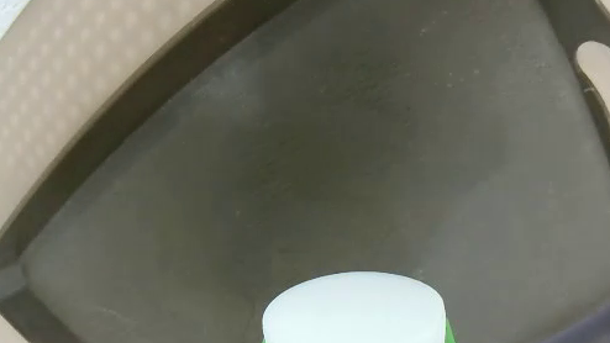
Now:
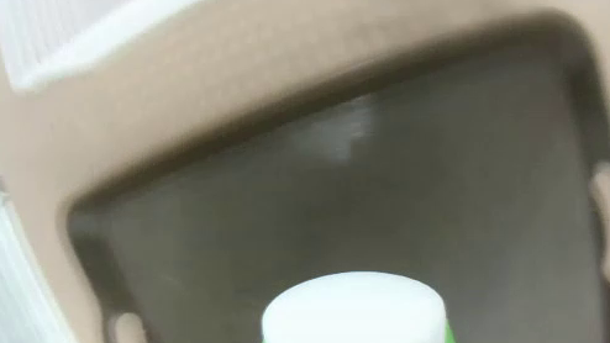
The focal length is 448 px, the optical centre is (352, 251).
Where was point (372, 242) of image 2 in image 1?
[311, 207]
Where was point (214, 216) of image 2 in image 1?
[121, 232]
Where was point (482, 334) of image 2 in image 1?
[482, 279]
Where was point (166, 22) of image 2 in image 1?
out of view
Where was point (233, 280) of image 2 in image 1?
[171, 295]
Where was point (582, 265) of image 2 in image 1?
[588, 166]
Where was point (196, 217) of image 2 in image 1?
[104, 239]
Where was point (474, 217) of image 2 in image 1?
[433, 141]
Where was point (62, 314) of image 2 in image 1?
out of view
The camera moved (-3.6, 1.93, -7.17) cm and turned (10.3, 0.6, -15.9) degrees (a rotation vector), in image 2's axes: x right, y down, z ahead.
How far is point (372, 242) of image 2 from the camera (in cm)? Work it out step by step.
Same point in image 1: (311, 207)
Lens distortion: small
Corrected for the turn = (311, 207) rotated by (-10.3, -0.6, 15.9) degrees = (309, 277)
Parallax in x = 309 - 372 = -63 px
Pixels from centre = 309 - 352 = -43 px
Depth = (focal length · move right - pixels from centre · move ahead) / parallax = (448 · (-3.6) - (-43) · (-7.17)) / (-63) = (-1612.8 - 308.31) / (-63) = -1921.11 / (-63) = 30.5 cm
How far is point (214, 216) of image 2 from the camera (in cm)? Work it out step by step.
Same point in image 1: (121, 232)
Lens distortion: too large to triangulate
Depth by eye ≈ 30.8 cm
